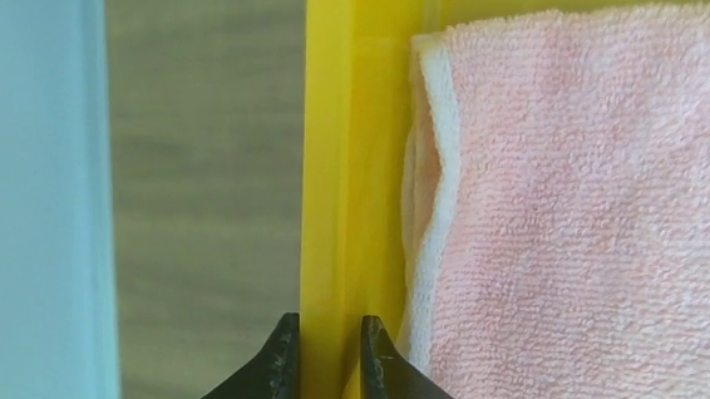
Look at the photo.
Q: Find the left/right offset of the towel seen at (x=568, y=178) relative to the tips of the gripper. Use a full sentence.
A: Centering the tool tip on the towel calls for a sideways translation of 7.5 cm right.
Q: Along the approach axis only, how far from the fingertips to the towel? Use a full sentence.
A: Along the tool axis, the towel sits beyond the tool tip by 3.2 cm.
